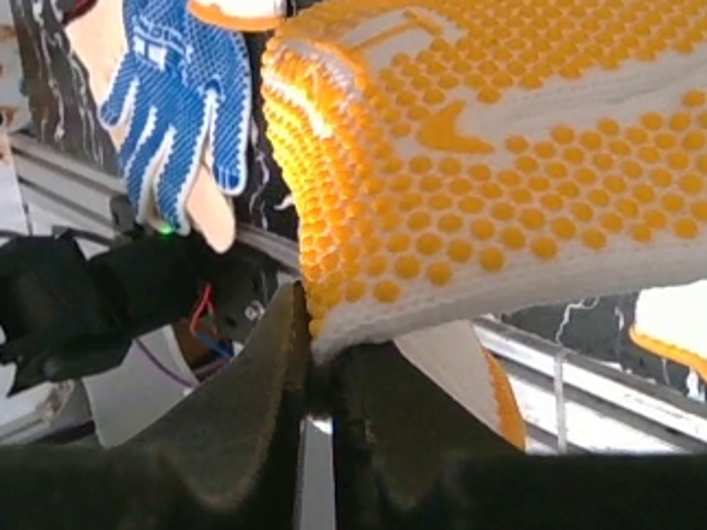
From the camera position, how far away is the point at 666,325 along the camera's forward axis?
1.039 ft

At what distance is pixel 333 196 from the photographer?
124 mm

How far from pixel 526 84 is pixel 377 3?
3.6 centimetres

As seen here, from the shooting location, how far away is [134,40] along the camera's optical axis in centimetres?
51.5

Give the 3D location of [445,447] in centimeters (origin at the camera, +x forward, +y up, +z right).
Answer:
(8.0, -1.7, 0.8)

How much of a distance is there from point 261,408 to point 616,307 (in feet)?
0.927

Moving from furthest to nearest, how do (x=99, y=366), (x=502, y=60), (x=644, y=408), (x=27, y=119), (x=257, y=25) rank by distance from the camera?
1. (x=27, y=119)
2. (x=99, y=366)
3. (x=257, y=25)
4. (x=644, y=408)
5. (x=502, y=60)

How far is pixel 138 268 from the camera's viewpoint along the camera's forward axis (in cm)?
55.4

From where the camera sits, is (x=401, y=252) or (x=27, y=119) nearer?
(x=401, y=252)

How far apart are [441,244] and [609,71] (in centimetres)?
4.0

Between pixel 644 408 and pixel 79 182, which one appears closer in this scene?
pixel 644 408

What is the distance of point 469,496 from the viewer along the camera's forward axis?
3.3 centimetres

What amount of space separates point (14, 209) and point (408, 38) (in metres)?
0.773

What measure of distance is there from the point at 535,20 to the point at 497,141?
0.090 ft

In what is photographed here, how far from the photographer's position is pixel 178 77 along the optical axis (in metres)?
0.517

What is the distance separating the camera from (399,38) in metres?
0.139

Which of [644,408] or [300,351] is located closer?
[300,351]

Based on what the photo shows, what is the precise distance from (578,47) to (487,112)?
0.020 meters

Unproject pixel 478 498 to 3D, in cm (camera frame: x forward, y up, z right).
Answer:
(3.3, -0.9, 0.5)

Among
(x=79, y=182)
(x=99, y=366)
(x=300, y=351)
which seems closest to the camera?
(x=300, y=351)

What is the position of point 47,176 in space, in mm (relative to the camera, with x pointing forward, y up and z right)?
(770, 81, -278)

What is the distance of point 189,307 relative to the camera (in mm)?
582

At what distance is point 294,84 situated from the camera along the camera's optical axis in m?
0.142
